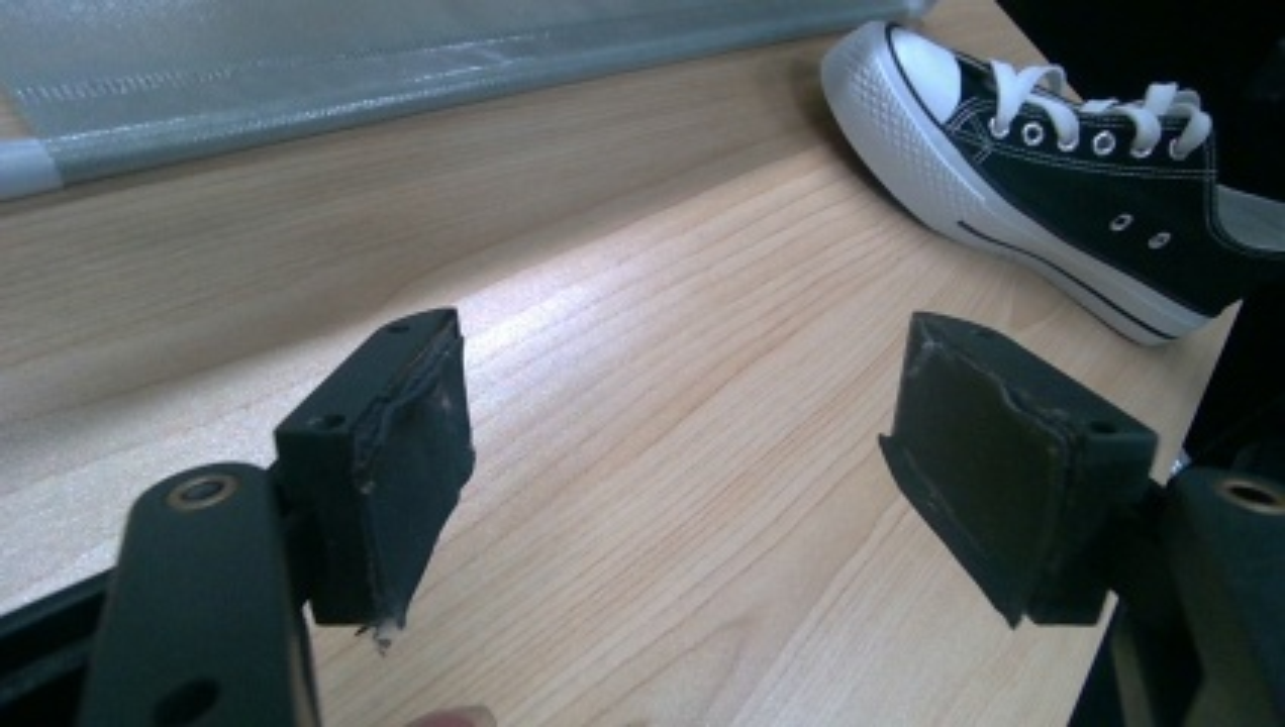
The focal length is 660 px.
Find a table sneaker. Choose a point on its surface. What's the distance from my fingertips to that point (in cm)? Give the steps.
Where the fingertips would meet: at (671, 335), depth ≈ 10.8 cm
Table sneaker: at (1062, 168), depth ≈ 28.5 cm
Forward = object depth - fingertip depth = 28.5 - 10.8 = 17.7 cm
Right of the fingertips ≈ 17.8 cm
Down from the fingertips ≈ -8.1 cm
Straight-line distance = √(forward² + right² + down²) = √(17.7² + 17.8² + (-8.1)²) = 26.4 cm
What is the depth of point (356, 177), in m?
0.189
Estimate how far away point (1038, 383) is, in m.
0.080
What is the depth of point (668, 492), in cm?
18.8
